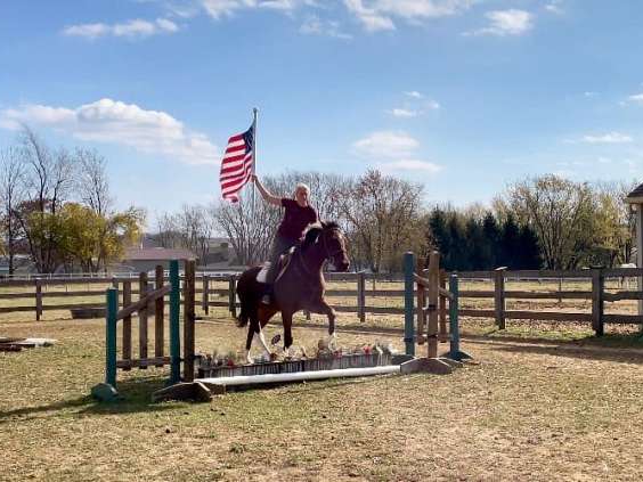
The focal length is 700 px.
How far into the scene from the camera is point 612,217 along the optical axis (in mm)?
56888

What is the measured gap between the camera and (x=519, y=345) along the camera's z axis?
517 inches

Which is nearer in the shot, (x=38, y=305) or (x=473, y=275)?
(x=473, y=275)

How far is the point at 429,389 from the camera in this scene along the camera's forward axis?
8.40m

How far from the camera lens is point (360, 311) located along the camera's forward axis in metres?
18.5

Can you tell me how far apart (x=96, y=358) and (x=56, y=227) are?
1652 inches

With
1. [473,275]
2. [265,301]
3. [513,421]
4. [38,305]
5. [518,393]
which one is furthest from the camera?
[38,305]

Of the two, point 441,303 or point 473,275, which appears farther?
point 473,275

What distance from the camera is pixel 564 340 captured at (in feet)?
45.1

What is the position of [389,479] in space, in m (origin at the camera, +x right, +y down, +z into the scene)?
(0.47, 1.65, 4.87)

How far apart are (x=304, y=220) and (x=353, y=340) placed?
5.06 m

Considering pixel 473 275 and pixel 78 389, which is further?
pixel 473 275

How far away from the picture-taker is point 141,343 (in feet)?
30.1

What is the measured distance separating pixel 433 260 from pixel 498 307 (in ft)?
20.9

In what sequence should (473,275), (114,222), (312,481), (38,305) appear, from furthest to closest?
(114,222) > (38,305) > (473,275) > (312,481)

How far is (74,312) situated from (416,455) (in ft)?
59.4

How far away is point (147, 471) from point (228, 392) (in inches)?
127

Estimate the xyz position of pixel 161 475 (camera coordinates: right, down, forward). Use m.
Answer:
(-1.15, 1.69, 5.04)

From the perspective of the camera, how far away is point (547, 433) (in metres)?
6.14

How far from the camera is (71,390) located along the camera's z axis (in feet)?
28.5

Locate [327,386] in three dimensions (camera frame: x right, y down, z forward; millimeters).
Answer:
(78, 1811, 8720)

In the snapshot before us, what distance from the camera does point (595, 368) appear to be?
10.0m

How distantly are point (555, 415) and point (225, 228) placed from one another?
906 inches
